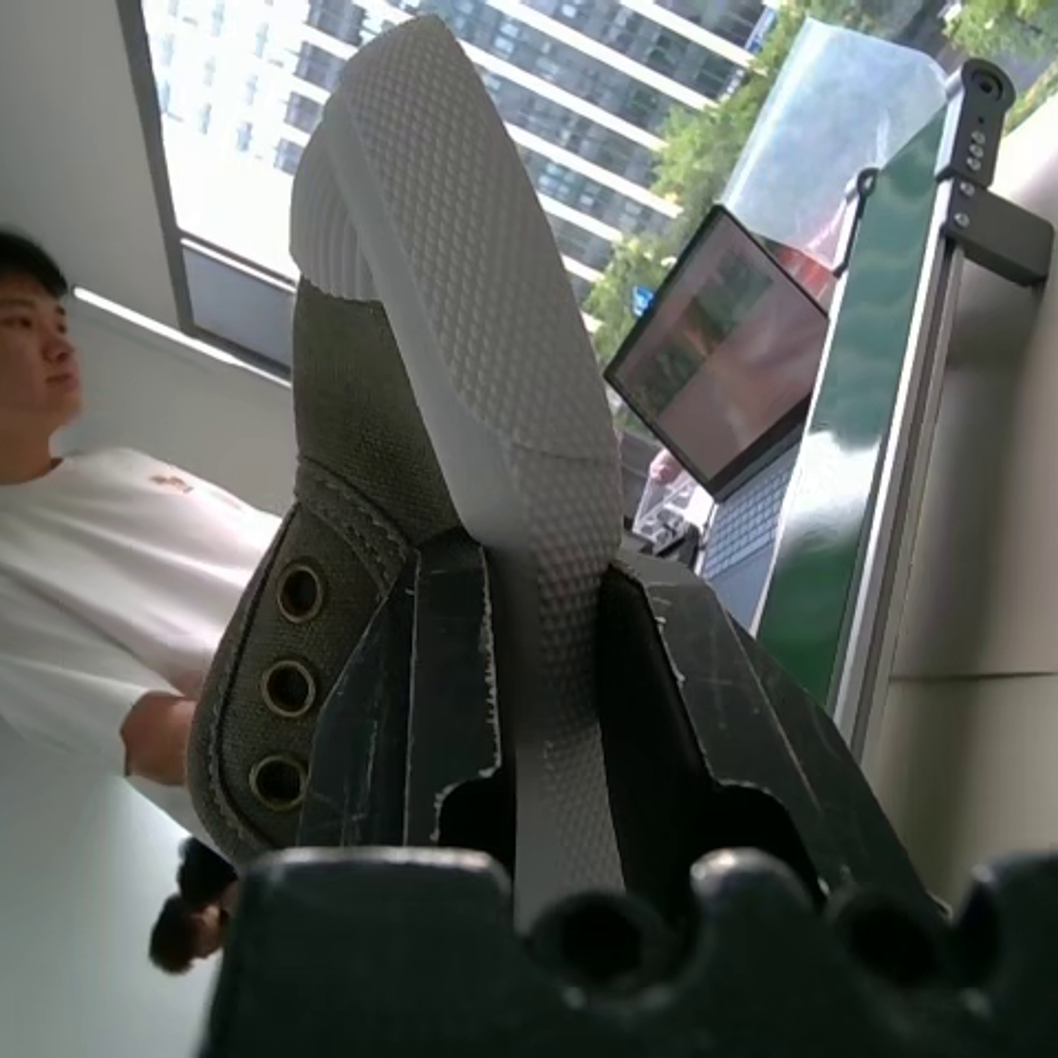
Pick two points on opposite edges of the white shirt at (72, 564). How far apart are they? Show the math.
Real size ≈ 31.0 cm
Edge pixels: (0, 713), (127, 451)
Size in the image = √((127 − 0)² + (713 − 451)²) = 291 px
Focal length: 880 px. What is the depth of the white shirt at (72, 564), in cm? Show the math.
Depth = focal length × real size ÷ size in the image = 880 × 31.0 ÷ 291 = 93.7 cm
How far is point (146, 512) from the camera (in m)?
0.951
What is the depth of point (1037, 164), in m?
0.480
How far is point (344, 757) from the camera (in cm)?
6.9
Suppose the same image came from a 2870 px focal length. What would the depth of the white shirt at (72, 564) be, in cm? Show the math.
Depth = focal length × real size ÷ size in the image = 2870 × 31.0 ÷ 291 = 305.7 cm
